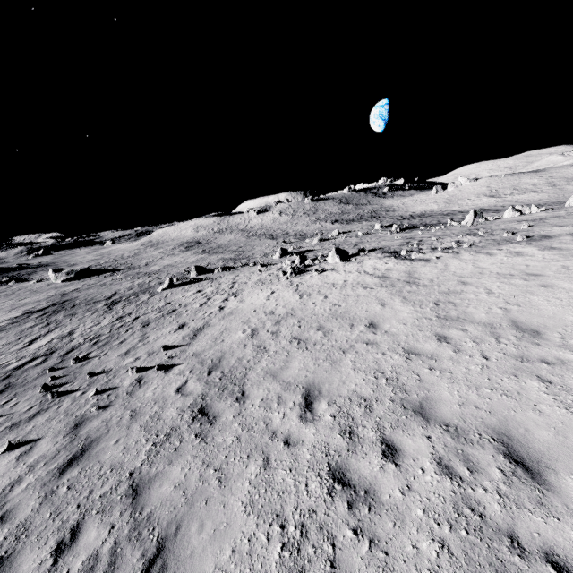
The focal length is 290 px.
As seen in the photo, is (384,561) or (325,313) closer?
(384,561)

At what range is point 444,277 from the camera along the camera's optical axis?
12297 mm

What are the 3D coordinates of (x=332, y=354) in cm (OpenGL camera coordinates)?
(141, -210, -879)

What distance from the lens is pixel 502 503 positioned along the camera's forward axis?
4.01 metres

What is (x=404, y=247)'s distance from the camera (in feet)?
67.6

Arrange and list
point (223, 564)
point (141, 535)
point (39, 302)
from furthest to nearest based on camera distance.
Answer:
1. point (39, 302)
2. point (141, 535)
3. point (223, 564)

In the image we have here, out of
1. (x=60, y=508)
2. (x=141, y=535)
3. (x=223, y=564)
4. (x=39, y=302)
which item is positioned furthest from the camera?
(x=39, y=302)

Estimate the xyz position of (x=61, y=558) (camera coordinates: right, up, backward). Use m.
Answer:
(-3.70, -4.46, -4.71)

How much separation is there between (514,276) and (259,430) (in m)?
10.4

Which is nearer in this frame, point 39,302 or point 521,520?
point 521,520

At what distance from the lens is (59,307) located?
29516mm

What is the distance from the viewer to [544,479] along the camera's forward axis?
4.14 metres

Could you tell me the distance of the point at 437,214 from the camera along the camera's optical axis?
57.4 meters

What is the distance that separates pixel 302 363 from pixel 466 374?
14.0 ft

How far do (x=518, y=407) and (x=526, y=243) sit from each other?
11.1 metres

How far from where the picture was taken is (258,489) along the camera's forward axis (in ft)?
16.8

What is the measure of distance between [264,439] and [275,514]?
1665 mm

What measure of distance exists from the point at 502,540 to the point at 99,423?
364 inches

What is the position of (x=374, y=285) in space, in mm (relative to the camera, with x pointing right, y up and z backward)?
(4268, 65, -13867)

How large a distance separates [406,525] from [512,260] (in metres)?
11.8

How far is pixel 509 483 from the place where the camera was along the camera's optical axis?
13.9 ft

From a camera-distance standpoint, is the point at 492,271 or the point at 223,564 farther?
the point at 492,271

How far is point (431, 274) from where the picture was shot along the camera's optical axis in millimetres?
13117
